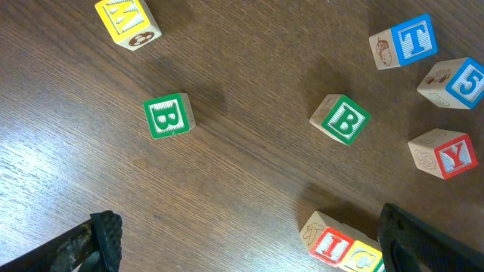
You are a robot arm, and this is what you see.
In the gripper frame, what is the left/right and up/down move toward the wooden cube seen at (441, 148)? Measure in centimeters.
16.4 right, then 2.4 down
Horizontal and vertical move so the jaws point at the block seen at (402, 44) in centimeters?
12.3 right, then 5.4 up
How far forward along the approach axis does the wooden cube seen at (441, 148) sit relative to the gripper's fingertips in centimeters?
10.5
